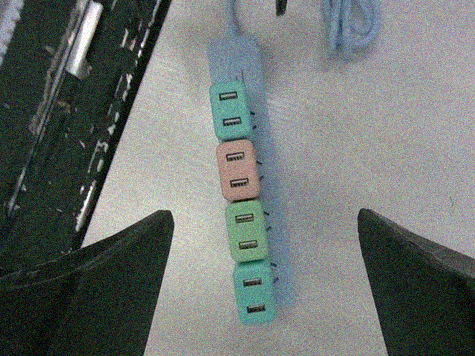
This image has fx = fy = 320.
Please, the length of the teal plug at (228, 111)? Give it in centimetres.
4.0
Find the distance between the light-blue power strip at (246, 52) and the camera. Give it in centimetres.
26.7
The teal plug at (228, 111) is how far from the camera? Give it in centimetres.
21.9
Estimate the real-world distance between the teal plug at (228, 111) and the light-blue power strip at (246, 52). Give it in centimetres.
7.7
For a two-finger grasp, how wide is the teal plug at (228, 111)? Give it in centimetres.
2.6
